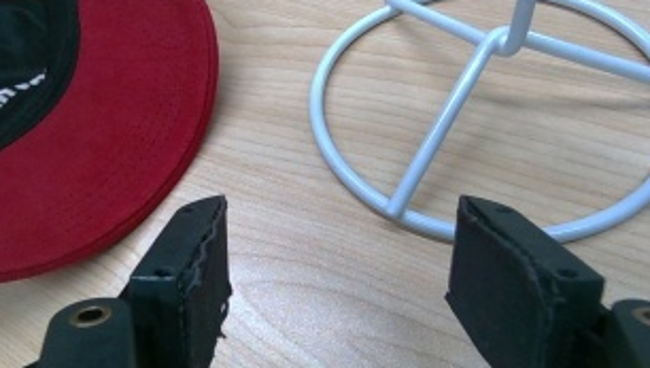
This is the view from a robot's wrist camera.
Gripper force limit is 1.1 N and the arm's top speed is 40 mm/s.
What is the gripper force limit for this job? The gripper force limit is 1.1 N.
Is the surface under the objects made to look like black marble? No, it looks like light wood.
Answer this for the image: the cap @ x=96, y=158 closer to the camera than point x=483, y=11? Write 1 for yes and 0 for no. 1
What's the as-the-crow-flies distance from the cap @ x=96, y=158 to point x=638, y=81? Tell me briefly. Around 8.2 inches, point to point.
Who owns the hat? The photo doesn't show who owns it.
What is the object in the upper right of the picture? A light blue-grey wire stand with a round base
At what distance from the camera does point x=64, y=322 appear? Tell me briefly. 2.4 inches, roughly.
